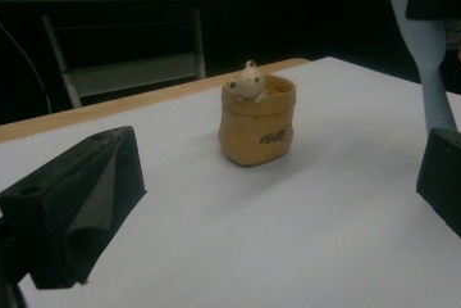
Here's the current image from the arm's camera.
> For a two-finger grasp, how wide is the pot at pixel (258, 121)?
73 mm
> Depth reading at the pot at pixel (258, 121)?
268 mm
